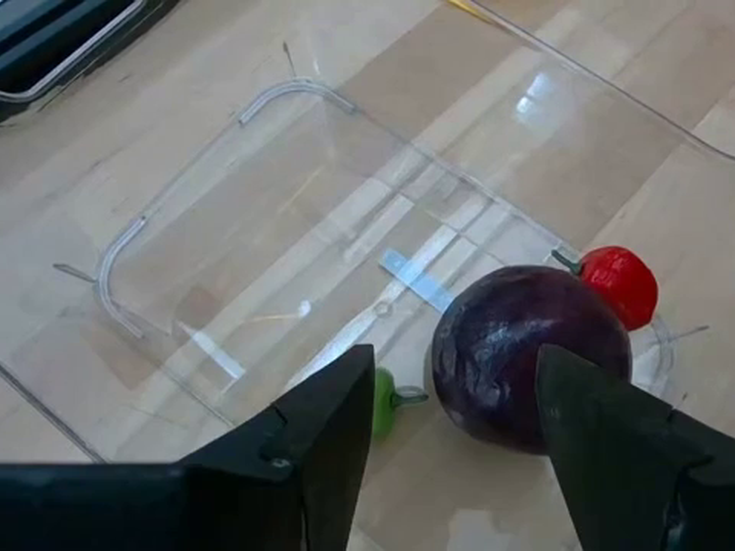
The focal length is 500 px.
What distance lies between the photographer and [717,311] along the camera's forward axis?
0.20 meters

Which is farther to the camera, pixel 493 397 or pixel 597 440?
pixel 493 397

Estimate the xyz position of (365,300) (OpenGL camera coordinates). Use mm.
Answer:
(0, -11, -215)

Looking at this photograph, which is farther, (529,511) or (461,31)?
(461,31)

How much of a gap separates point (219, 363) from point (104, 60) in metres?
0.17

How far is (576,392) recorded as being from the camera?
81 millimetres

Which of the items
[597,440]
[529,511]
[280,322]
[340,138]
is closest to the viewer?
[597,440]

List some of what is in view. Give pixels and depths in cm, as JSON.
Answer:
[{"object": "dark purple ball", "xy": [510, 368], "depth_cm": 15.2}]

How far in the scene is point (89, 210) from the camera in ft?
0.78

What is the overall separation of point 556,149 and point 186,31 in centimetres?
19.8

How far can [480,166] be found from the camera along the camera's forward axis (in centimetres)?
23.1

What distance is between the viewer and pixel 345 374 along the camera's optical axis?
8.8cm

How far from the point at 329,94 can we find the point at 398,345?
0.13m

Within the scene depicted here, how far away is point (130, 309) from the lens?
0.22 meters

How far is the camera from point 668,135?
23.0cm

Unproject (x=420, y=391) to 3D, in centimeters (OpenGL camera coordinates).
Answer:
(2.2, -4.7, -20.1)

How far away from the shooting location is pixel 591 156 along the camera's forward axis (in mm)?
229

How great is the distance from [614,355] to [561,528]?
77 millimetres
